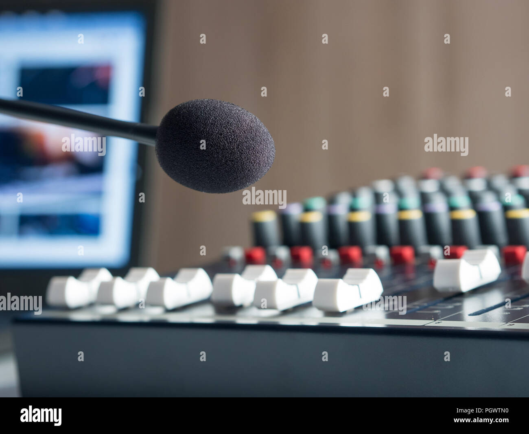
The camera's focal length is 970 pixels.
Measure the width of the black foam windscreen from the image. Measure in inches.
1 inch
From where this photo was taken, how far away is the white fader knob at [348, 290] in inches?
13 inches
